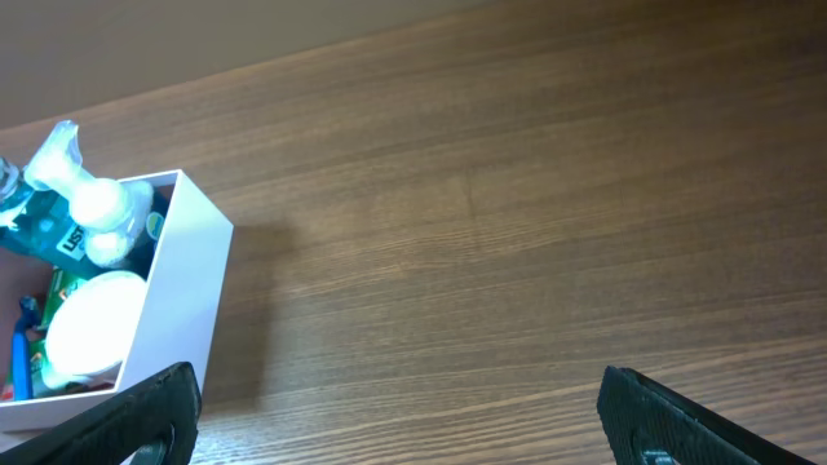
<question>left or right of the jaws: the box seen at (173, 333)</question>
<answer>left</answer>
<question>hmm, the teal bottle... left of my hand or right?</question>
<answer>left</answer>
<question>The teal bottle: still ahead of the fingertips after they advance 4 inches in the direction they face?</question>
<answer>yes</answer>
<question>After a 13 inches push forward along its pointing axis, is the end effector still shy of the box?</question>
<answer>no</answer>
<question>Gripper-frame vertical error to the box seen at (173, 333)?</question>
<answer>5.3 inches down</answer>
